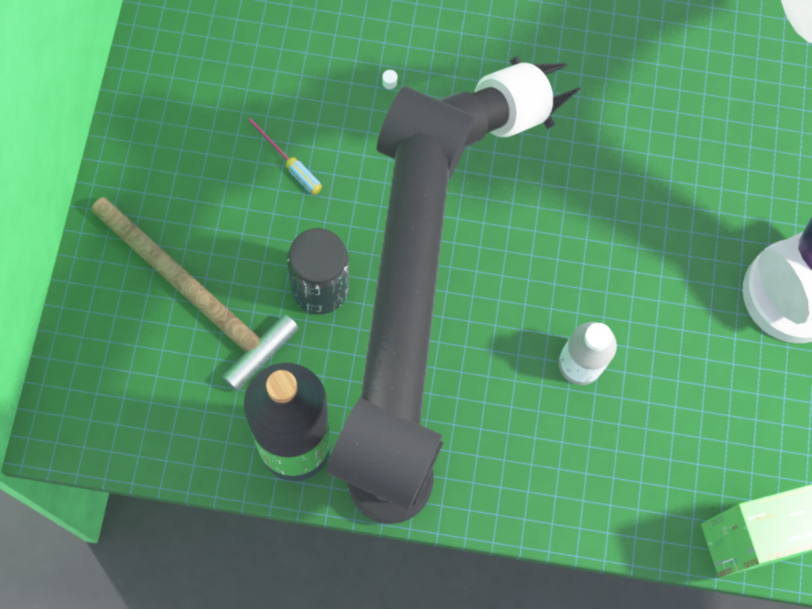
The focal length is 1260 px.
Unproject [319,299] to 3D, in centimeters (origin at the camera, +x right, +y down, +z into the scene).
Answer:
(-10.5, -0.6, 154.3)

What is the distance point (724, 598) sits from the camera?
2.136 m

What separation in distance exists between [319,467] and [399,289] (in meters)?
0.351

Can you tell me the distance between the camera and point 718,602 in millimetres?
2133

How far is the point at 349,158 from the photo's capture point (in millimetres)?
1676

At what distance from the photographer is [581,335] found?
1504 mm

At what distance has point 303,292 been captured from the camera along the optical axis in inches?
60.28

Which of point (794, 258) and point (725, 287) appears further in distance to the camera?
point (725, 287)

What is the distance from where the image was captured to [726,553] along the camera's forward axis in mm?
1475

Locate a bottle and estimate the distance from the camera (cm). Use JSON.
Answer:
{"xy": [289, 420], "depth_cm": 129.6}

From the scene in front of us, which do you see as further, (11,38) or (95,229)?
(95,229)

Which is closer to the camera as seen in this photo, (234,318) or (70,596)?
(234,318)

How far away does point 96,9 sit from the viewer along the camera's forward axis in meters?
1.617

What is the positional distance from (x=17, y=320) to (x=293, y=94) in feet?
1.567

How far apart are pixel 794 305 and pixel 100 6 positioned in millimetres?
956

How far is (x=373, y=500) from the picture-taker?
1504mm

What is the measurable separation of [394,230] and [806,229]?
1.673 ft

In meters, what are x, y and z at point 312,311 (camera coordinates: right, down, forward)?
(-0.118, 0.009, 1.592)
